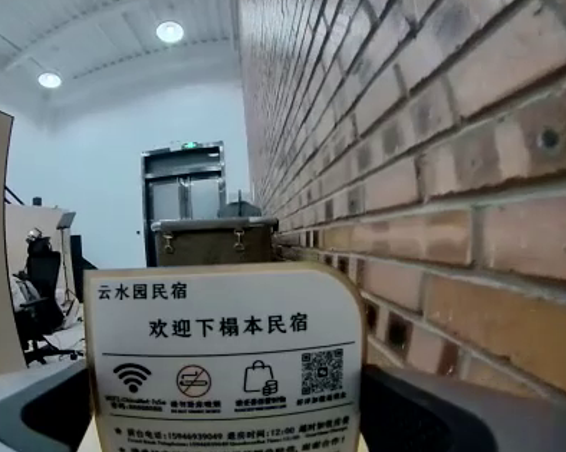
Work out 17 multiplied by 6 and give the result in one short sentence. 17 multiplied by 6 is 102.
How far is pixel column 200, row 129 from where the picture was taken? approx. 4.26m
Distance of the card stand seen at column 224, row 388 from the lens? approx. 0.07m
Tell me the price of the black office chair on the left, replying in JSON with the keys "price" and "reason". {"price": null, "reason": "The photo doesn't show what the chair cost."}
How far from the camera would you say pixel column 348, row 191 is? approx. 0.40m
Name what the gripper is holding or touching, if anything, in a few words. A sign with Chinese text
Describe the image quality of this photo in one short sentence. The photo is somewhat soft, with wide-angle distortion and small text that is hard to read.
